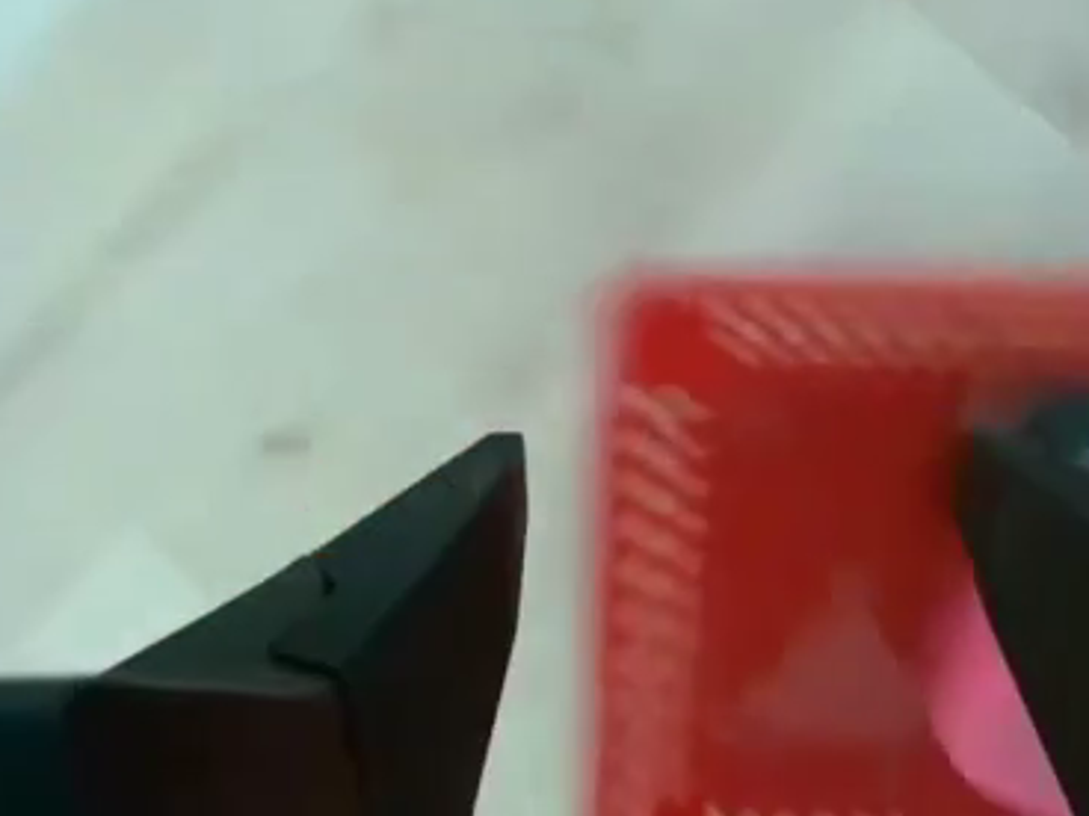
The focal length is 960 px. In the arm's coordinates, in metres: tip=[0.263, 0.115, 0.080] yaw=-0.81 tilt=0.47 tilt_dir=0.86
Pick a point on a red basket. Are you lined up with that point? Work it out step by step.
Red basket: at (791, 391)
Spot straight below the gripper: (722, 439)
Offset right in the image ≈ 0.014 m
Offset up in the image ≈ 0.010 m
Image right, in the arm's axes = (cos(yaw), sin(yaw)) = (cos(-0.81), sin(-0.81)) = (0.689, -0.724)
Image up, in the arm's axes = (-sin(yaw), cos(yaw)) = (0.724, 0.689)
Move = offset right × image right + offset up × image up = 0.014 × (0.689, -0.724) + 0.010 × (0.724, 0.689) = (0.017, -0.003) m
Target = tip + move = (0.263, 0.115) + (0.017, -0.003) = (0.280, 0.112) m
Distance to move = √(0.017² + (-0.003)²) = 0.017 m
Lined up (within 0.02 m)? 0.017 < 0.02, so yes
